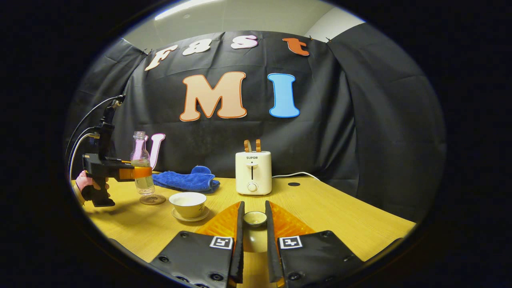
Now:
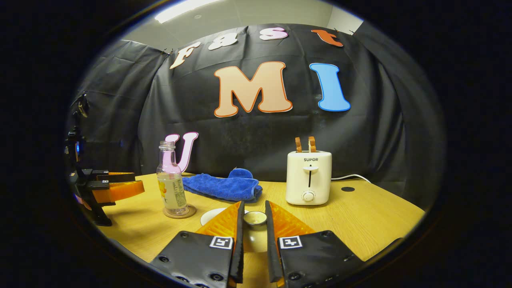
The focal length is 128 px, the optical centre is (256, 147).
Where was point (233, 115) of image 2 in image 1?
[195, 119]
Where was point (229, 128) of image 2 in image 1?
[192, 130]
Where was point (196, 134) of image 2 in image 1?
[163, 135]
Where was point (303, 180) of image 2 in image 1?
[247, 174]
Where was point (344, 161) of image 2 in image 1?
[291, 161]
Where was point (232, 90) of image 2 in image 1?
[196, 97]
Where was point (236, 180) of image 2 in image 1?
[196, 175]
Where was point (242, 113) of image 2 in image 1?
[203, 118]
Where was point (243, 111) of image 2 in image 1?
[204, 116]
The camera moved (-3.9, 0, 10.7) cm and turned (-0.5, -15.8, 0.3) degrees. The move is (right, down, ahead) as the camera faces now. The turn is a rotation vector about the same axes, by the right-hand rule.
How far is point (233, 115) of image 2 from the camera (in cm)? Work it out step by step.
In image 1: (195, 119)
Lens distortion: too large to triangulate
Depth by eye ≈ 63.1 cm
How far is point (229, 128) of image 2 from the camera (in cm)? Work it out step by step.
In image 1: (192, 130)
Lens distortion: too large to triangulate
Depth by eye ≈ 65.2 cm
